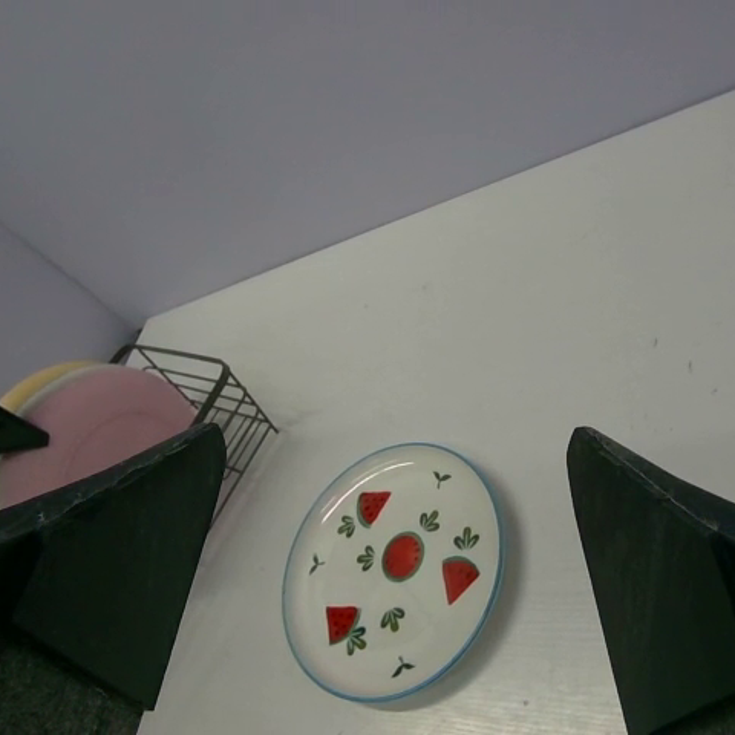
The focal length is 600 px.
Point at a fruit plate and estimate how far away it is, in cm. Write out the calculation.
Position in the image: (397, 552)
Opposite edges: (333, 692), (452, 453)
Size in the image = √((452 − 333)² + (692 − 453)²) = 267 px
Physical size ≈ 20.3 cm
Depth = focal length × physical size ÷ size in the image = 600 × 20.3 ÷ 267 = 45.6 cm
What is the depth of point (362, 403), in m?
0.624
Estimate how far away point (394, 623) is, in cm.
45.4
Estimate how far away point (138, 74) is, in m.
0.681
